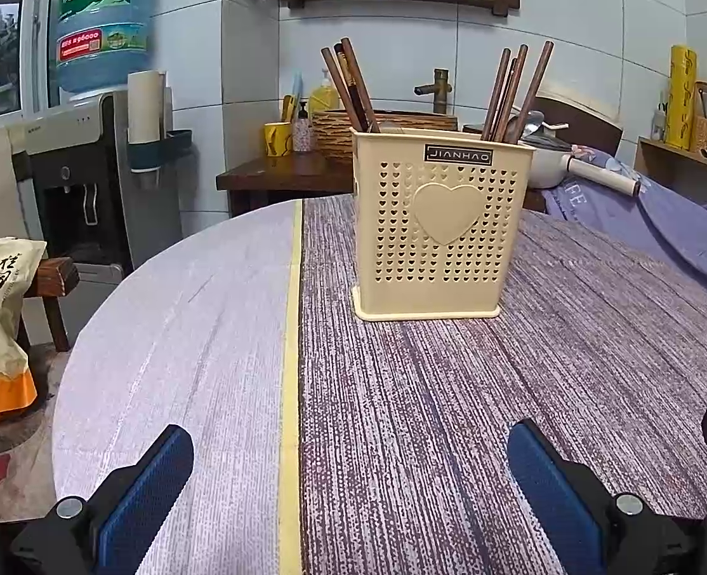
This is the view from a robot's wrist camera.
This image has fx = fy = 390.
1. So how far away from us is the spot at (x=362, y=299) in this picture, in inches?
I'd say 12.9in.
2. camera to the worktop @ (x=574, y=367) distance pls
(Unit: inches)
About 10.7in from the camera.
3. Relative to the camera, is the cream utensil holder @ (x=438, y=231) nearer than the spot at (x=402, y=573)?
Nope.
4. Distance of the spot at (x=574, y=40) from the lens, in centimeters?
94.2cm.
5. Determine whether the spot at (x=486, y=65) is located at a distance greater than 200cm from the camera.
Nope.
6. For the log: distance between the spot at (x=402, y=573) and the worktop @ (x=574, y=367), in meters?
0.213m or so.
